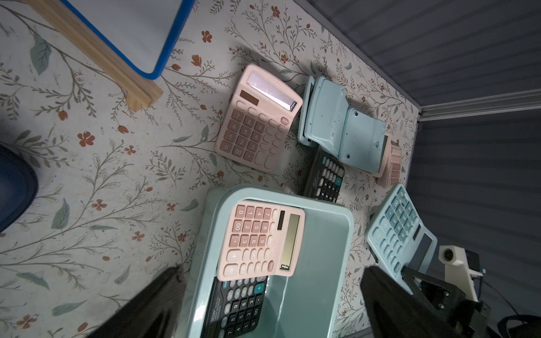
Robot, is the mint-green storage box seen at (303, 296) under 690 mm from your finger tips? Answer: yes
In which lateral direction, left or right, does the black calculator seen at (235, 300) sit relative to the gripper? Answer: left
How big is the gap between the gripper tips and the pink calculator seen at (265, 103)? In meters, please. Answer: 0.278
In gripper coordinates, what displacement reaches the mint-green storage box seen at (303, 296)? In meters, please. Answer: 0.058 to the right, then 0.244 down, then 0.136 forward
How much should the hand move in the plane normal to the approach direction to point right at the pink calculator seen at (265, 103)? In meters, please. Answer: 0.007 to the left, then 0.034 up
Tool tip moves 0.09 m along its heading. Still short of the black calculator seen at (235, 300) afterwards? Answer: yes
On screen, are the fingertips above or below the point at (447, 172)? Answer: below
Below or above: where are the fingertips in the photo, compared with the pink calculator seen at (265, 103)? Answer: below
